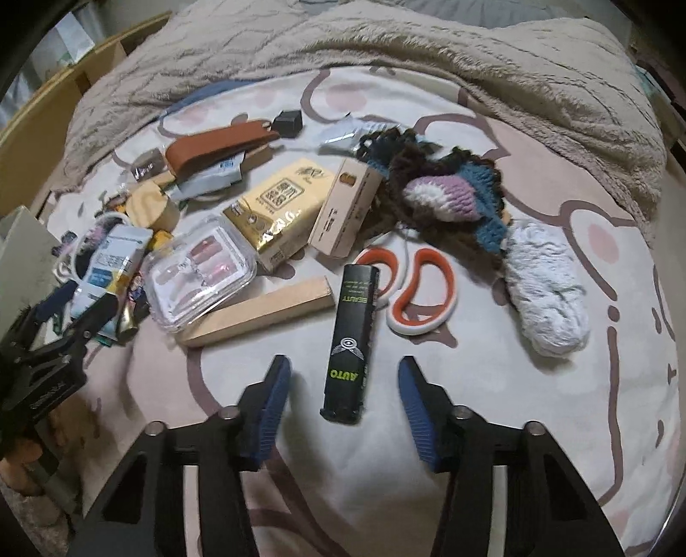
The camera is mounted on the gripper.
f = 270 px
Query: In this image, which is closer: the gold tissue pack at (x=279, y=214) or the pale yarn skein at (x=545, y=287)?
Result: The pale yarn skein.
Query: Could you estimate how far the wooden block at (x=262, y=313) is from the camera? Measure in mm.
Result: 135 mm.
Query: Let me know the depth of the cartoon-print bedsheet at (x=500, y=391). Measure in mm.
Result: 116 mm.
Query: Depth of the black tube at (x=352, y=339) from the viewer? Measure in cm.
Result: 12.5 cm.
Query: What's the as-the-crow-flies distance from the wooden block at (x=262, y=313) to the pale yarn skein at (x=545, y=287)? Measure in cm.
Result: 14.8 cm.
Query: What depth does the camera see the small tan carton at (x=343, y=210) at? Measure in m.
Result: 0.137 m.
